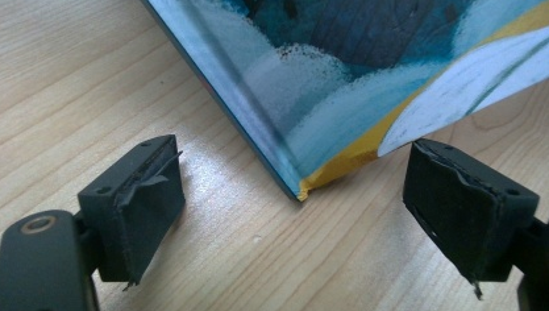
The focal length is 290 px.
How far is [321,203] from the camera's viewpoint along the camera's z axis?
0.346 ft

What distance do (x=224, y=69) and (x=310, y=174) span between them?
47 millimetres

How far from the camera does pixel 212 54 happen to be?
0.093 metres

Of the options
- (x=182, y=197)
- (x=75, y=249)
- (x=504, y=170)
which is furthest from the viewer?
(x=504, y=170)

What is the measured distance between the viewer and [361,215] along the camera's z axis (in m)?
0.106

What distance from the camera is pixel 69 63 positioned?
0.112m

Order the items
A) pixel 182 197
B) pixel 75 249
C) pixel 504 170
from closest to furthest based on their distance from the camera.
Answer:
pixel 75 249 → pixel 182 197 → pixel 504 170

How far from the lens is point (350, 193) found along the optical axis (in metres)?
0.108

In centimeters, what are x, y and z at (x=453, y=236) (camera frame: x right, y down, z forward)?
(4.7, 2.1, 7.5)

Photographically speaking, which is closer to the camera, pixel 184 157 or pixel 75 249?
pixel 75 249

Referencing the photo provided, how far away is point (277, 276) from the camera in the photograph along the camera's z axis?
0.095 meters

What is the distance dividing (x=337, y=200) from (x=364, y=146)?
0.073 ft

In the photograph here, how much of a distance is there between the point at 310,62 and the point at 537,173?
113mm

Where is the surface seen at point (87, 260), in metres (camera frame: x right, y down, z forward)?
(-0.039, 0.022, 0.060)

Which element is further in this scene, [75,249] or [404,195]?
[404,195]

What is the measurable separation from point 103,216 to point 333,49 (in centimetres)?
7.9

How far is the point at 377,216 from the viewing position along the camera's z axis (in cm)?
10.6

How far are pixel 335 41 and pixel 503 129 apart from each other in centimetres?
9.6

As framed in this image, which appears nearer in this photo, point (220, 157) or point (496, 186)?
point (496, 186)

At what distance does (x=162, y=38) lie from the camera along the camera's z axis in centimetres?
12.2

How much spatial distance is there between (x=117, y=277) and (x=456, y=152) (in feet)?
0.312

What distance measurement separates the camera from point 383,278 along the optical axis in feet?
0.323

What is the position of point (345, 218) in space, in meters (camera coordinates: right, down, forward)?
(0.026, 0.023, 0.105)
